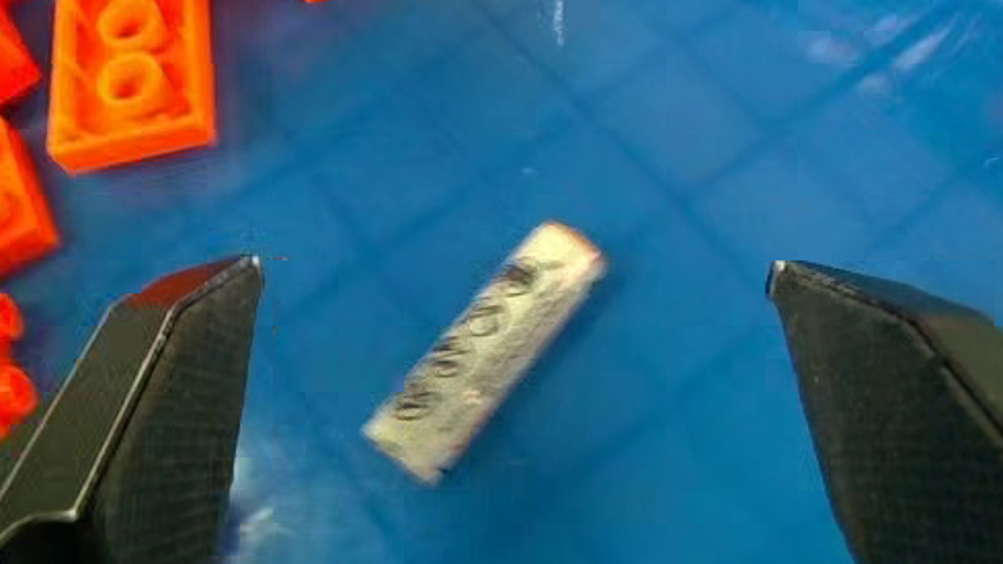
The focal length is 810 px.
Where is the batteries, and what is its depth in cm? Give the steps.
Position in the image: (487, 347)
Endpoints: (394, 461), (586, 239)
Apparent size = sqrt((586 - 394)**2 + (461 - 239)**2) = 294 px
Physical size ~ 5.1 cm
Depth = focal length * physical size / apparent size = 810 * 5.1 / 294 = 14.1 cm
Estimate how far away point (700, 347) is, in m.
0.14
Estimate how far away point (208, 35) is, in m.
0.18
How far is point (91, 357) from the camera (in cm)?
7.1
